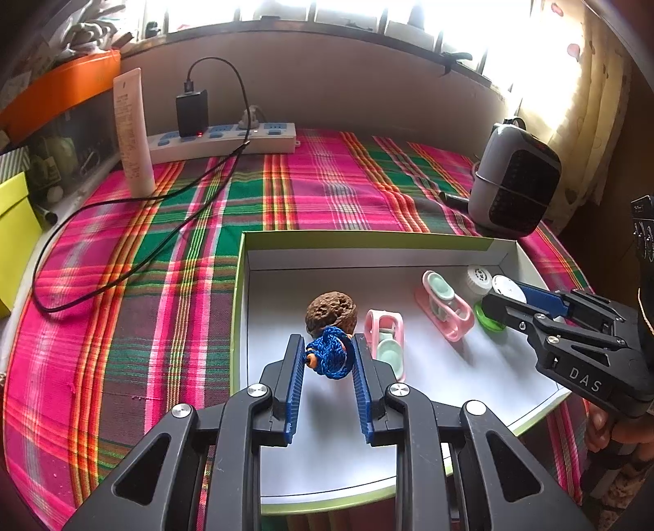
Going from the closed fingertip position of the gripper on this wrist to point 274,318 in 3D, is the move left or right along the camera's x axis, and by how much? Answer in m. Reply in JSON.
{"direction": "left", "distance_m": 0.031}

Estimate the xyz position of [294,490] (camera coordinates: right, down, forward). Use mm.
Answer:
(-16, 102, 88)

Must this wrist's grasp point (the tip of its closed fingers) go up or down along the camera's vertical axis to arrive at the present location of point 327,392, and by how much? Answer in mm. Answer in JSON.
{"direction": "down", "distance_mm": 27}

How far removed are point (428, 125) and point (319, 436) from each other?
602 mm

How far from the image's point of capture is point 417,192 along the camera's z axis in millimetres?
289

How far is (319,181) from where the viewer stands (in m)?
0.27

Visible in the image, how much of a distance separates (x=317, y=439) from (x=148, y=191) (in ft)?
0.93

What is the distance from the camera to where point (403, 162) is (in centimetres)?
35.3

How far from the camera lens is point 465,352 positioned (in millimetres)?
150

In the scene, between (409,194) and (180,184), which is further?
(409,194)

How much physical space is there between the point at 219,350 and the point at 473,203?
289 millimetres

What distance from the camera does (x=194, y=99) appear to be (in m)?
0.24

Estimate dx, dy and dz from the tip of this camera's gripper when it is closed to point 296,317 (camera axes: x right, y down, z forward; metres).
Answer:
(-0.018, -0.010, 0.022)

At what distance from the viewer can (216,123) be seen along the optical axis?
381 mm

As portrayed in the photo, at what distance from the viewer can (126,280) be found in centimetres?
15.0

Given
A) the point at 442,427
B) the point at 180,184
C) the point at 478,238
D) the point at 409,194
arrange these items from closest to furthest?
1. the point at 442,427
2. the point at 478,238
3. the point at 180,184
4. the point at 409,194

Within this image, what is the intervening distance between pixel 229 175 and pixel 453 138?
1.749 feet

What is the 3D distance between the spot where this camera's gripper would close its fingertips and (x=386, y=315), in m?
0.04

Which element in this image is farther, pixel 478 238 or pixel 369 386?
pixel 478 238

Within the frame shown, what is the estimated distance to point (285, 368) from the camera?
3.63 inches

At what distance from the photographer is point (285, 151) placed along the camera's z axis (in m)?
0.31

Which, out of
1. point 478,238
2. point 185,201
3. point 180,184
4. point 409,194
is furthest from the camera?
point 409,194

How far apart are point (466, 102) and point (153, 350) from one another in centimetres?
70.7

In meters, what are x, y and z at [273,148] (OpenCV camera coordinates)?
(-0.072, -0.173, 0.300)

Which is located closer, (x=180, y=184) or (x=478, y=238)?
(x=478, y=238)

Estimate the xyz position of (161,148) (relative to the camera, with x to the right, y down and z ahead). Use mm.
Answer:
(-231, -180, 261)

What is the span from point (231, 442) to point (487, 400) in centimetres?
15.6
